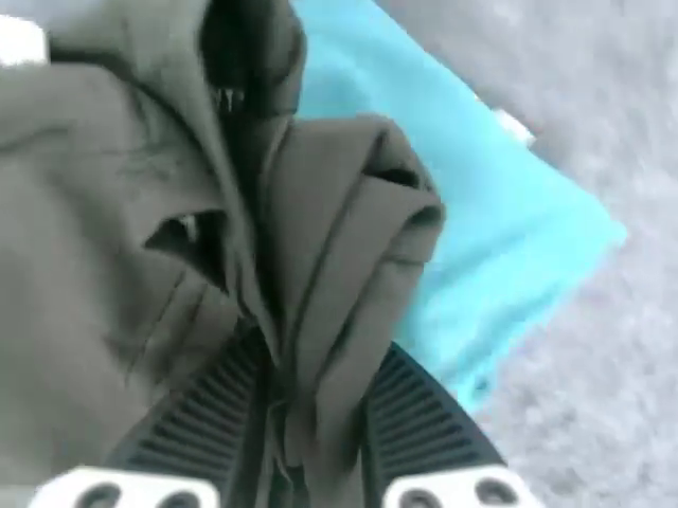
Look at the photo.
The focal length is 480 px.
Estimate the camera's range to the surface at (621, 300). Report lengths in centimeters. Roughly is fine. Leave out the unit.
=> 21
I'd like the distance from the camera to the surface at (175, 463). Report lengths in centimeters. Roughly is fine. Leave out the unit.
=> 8
I'd like to know which is nearer the camera: the surface at (545, 458) or the surface at (466, 212).
=> surface at (466, 212)
